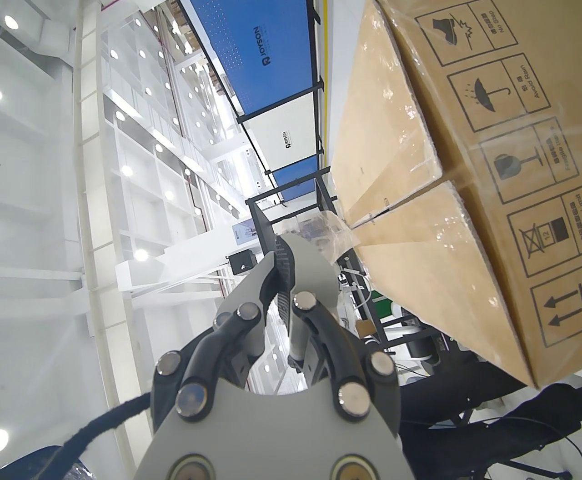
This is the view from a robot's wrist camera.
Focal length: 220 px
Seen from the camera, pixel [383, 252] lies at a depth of 26 centimeters.
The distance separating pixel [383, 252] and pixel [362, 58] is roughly 20 centimeters.
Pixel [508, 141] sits 9 centimeters from the camera.
